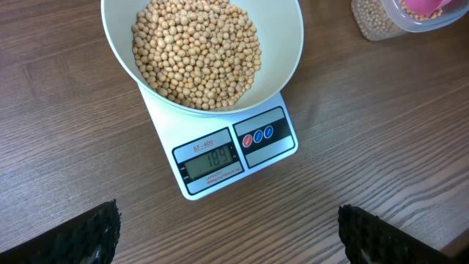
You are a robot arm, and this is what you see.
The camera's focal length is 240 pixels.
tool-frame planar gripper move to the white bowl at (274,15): right: 4.0 centimetres; up: 7.3 centimetres
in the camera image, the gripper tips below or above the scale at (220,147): below
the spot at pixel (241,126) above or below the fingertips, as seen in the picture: above
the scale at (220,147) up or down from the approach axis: down
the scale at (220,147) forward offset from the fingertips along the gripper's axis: 16.3 centimetres
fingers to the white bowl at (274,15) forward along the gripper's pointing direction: 20.0 centimetres
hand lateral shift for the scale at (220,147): left: 1.6 centimetres
